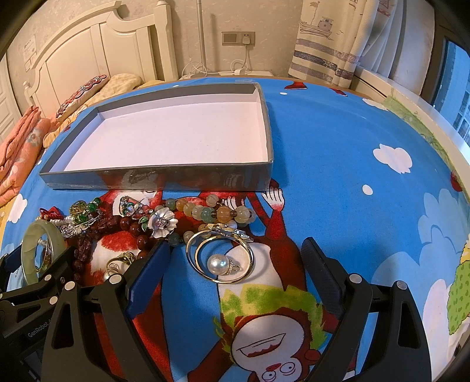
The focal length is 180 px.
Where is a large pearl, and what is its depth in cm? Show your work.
Location: (217, 263)
Opposite edges: (207, 262), (229, 267)
Apparent size = √((229 - 207)² + (267 - 262)²) = 23 px
True size ≈ 1.3 cm
Depth = focal length × true size / apparent size = 180 × 1.3 / 23 = 10.2 cm
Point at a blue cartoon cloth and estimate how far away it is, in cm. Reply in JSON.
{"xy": [358, 182], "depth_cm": 15.0}
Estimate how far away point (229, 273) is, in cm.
10.6
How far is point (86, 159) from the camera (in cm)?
18.0
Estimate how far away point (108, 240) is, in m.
0.116
